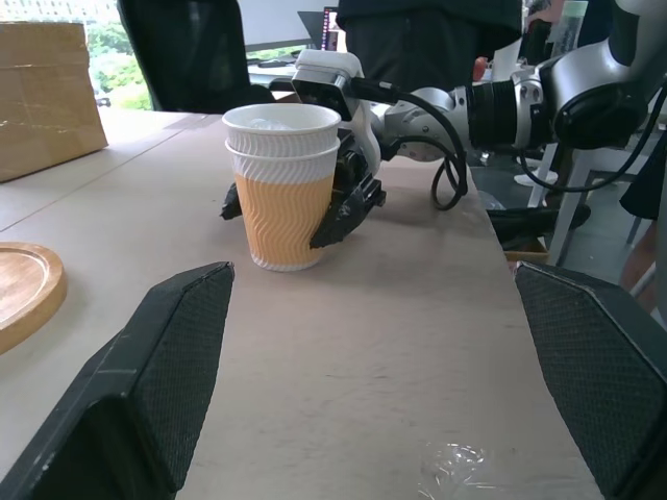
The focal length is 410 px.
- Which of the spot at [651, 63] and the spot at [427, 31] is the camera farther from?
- The spot at [427, 31]
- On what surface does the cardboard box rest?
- A greyish tabletop
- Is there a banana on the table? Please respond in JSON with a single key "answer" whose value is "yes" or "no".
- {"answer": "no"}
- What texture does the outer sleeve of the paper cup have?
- Wavy, corrugated ridges
